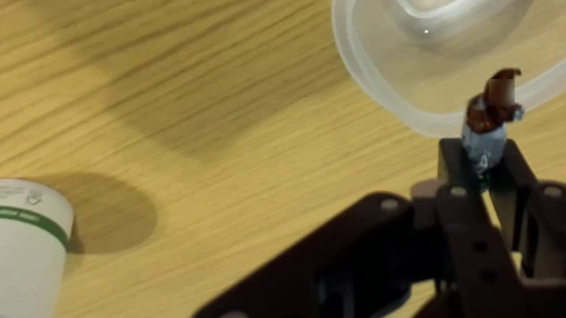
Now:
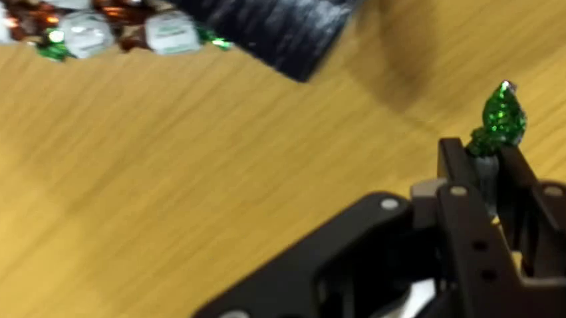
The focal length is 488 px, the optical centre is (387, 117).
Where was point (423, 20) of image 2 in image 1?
out of view
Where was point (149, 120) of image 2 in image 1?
out of view
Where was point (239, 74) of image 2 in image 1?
out of view
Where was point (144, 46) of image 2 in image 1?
out of view
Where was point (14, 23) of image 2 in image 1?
out of view
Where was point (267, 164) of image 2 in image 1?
out of view
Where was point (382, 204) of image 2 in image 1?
on the gripper
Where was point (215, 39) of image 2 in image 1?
out of view
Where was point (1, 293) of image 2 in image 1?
out of view
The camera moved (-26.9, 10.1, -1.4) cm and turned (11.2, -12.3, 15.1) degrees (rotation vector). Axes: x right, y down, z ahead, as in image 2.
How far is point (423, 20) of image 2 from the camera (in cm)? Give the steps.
Same point in image 1: out of view, so can't triangulate
Depth ≈ 26.6 cm
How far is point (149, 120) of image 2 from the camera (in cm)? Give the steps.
Same point in image 1: out of view, so can't triangulate
Depth ≈ 26.6 cm
